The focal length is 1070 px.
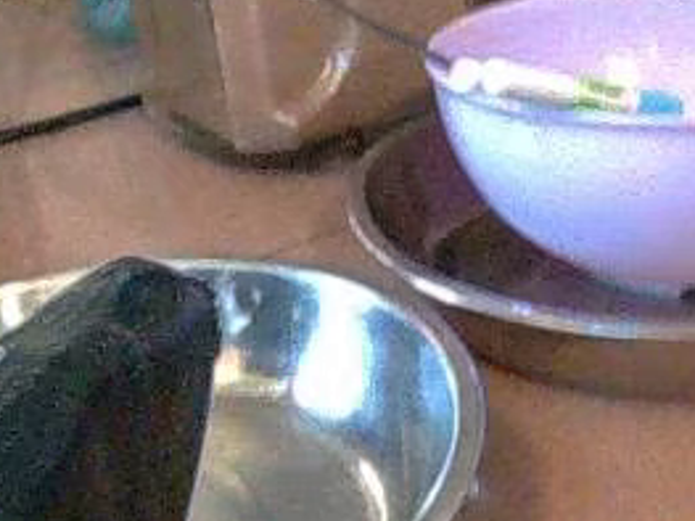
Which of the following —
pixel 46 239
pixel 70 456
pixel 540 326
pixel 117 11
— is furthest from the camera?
pixel 117 11

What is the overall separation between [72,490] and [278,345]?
0.18m

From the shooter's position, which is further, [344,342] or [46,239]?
[46,239]

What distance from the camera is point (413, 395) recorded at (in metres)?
0.22

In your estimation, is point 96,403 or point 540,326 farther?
point 540,326

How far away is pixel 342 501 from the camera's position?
8.79 inches

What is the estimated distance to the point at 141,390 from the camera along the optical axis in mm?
81

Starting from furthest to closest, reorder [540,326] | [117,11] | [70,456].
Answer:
[117,11], [540,326], [70,456]

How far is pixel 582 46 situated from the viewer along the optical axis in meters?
0.34

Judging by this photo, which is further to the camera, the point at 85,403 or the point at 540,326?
the point at 540,326

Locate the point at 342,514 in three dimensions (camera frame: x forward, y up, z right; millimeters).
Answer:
(220, -52, -1)

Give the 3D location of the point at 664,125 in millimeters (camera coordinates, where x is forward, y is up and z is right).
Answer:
(228, 30, 70)

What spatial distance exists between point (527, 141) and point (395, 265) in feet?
0.14

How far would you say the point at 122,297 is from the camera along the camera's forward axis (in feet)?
0.29

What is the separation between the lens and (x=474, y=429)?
0.19 m

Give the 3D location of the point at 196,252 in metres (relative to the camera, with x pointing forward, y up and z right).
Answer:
(0.357, 0.003, -0.048)

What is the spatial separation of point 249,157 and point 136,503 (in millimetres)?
344

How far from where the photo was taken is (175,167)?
43.0cm

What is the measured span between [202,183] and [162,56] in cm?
5.7

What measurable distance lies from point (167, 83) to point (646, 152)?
247mm

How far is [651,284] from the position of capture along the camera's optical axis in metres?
0.26

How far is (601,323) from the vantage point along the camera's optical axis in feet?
0.72

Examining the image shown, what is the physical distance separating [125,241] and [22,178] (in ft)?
0.30
